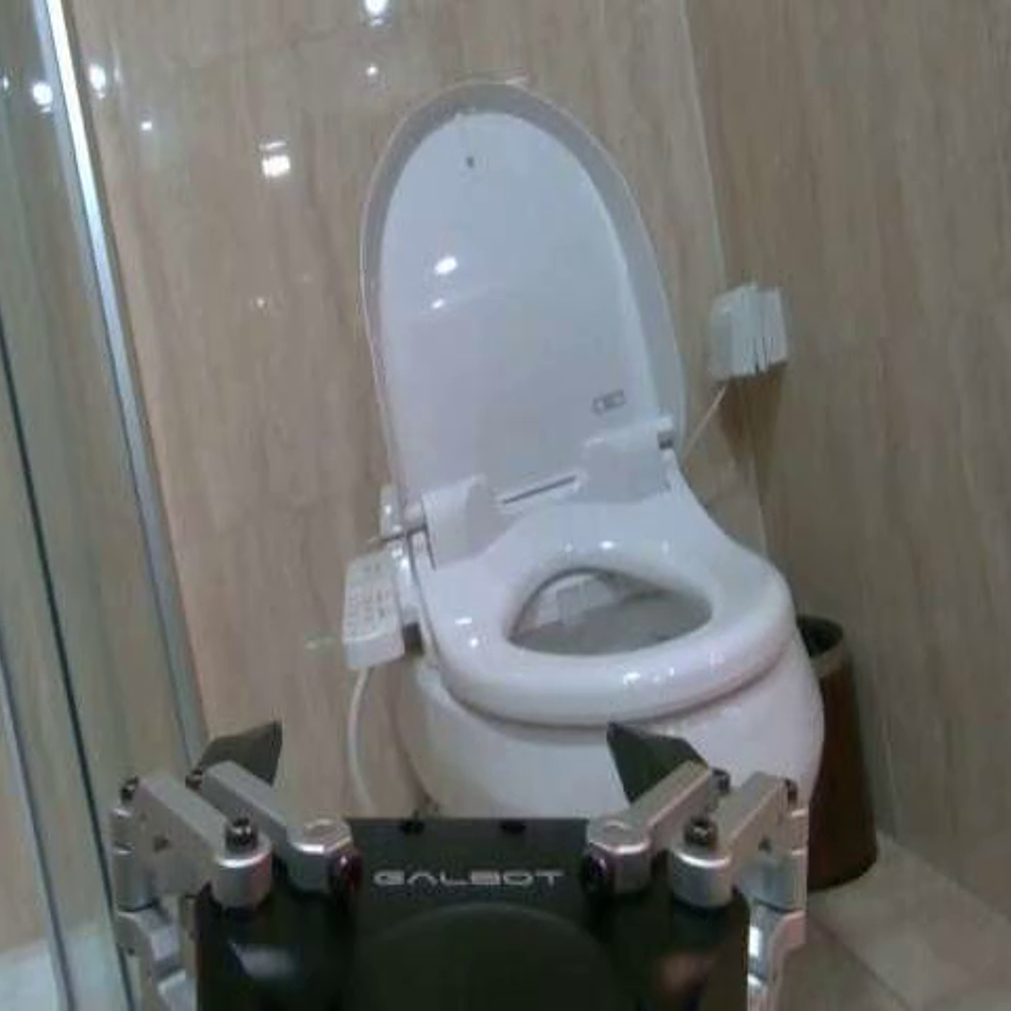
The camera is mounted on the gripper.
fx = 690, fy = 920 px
Operator: How much is the width of the toilet lid?
1: 79 centimetres
2: 158 centimetres
3: 39 centimetres
Robot: 3
Operator: What's the distance to the toilet lid from the camera position?
1: 175 centimetres
2: 94 centimetres
Robot: 2
